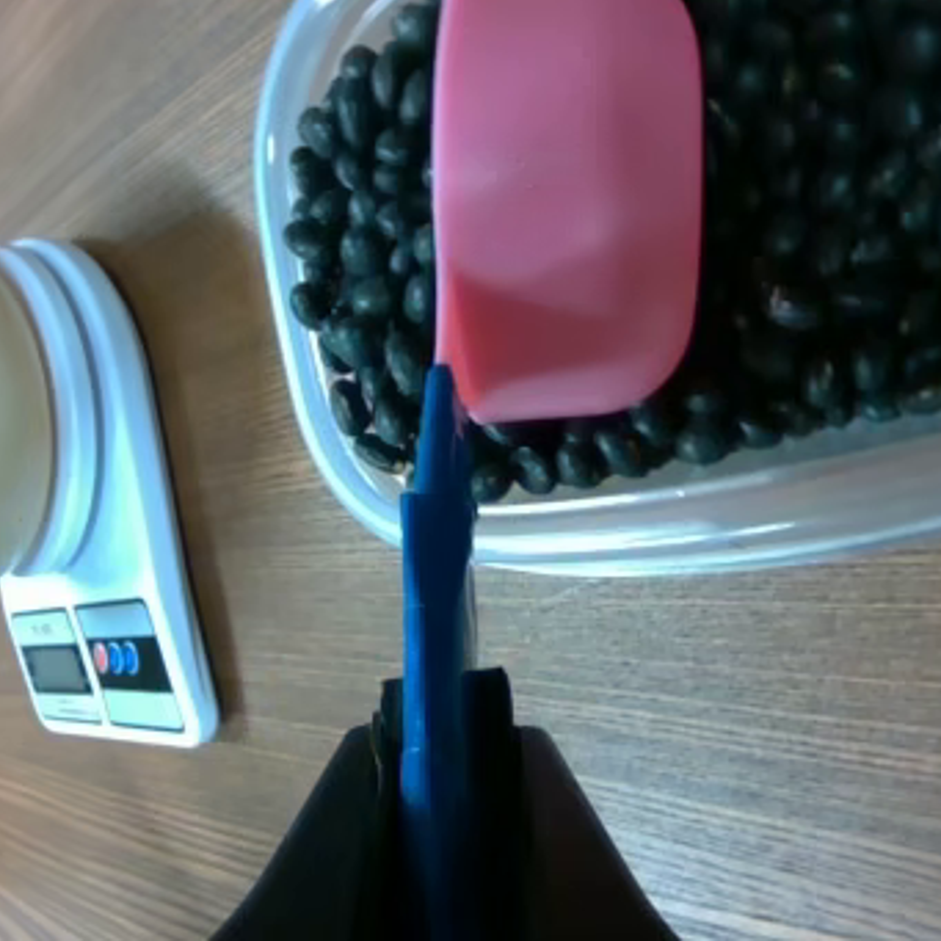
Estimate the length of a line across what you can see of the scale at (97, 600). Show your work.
Physical size ≈ 21.2 cm
Opposite edges: (24, 240), (127, 740)
Size in the image = sqrt((127 - 24)^2 + (740 - 240)^2) = 510 px
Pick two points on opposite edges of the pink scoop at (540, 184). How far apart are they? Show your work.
Physical size ≈ 3.8 cm
Opposite edges: (434, 184), (702, 184)
Size in the image = 702 - 434 = 268 px
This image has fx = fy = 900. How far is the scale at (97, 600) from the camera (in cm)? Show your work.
Distance = focal length * physical size / size in the image = 900 * 21.2 / 510 = 37.4 cm
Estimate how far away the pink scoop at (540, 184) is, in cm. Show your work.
Distance = focal length * physical size / size in the image = 900 * 3.8 / 268 = 12.8 cm
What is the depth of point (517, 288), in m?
0.125
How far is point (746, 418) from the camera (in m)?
0.150
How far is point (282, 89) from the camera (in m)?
0.175
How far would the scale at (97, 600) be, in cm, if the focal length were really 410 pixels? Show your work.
Distance = focal length * physical size / size in the image = 410 * 21.2 / 510 = 17.0 cm
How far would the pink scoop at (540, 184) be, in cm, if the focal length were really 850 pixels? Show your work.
Distance = focal length * physical size / size in the image = 850 * 3.8 / 268 = 12.1 cm
